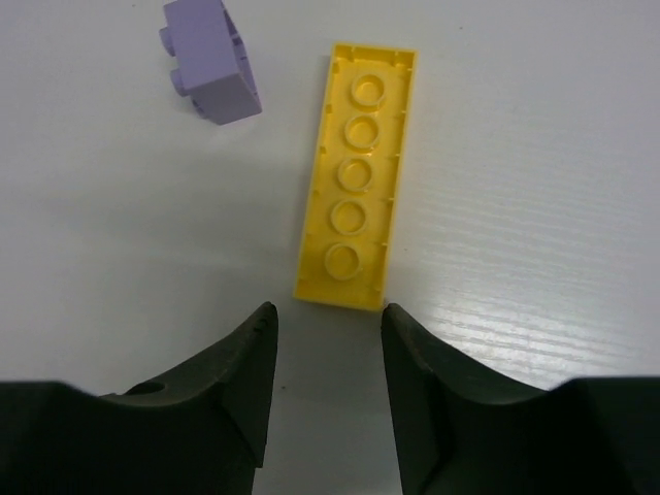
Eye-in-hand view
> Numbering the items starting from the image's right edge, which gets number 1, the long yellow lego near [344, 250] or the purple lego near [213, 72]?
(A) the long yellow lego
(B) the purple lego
A
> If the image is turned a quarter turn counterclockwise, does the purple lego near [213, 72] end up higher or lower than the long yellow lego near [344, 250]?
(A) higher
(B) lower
B
